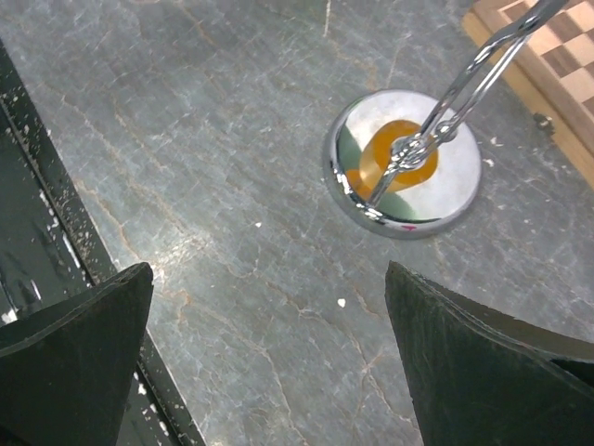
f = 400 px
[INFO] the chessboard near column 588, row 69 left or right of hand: Right.
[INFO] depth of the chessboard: 394 mm.
